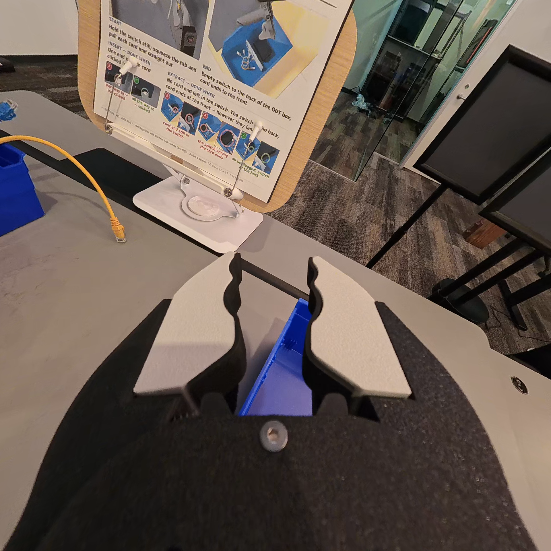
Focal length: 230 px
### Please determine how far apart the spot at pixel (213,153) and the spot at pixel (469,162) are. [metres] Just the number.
0.796

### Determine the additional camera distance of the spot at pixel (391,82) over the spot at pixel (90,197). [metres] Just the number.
4.443

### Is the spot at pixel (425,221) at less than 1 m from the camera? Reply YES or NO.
NO

